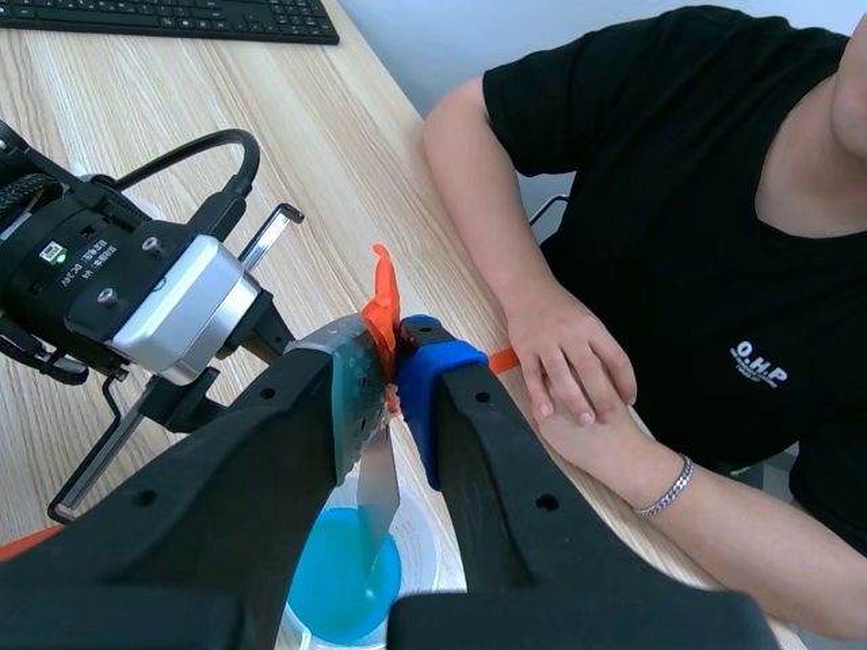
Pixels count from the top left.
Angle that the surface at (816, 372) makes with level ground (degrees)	89
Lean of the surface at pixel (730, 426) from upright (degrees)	8
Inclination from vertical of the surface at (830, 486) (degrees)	2
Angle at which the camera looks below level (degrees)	51
